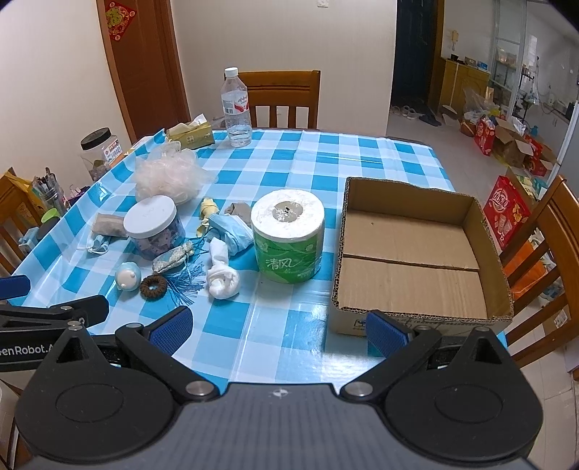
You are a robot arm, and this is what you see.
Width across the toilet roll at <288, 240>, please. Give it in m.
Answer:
0.088
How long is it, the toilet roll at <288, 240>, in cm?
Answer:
13.5
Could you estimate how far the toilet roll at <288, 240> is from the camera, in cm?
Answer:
32.0
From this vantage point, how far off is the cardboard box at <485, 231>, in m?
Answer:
0.344
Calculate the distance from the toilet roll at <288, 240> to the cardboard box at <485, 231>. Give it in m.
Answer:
0.323
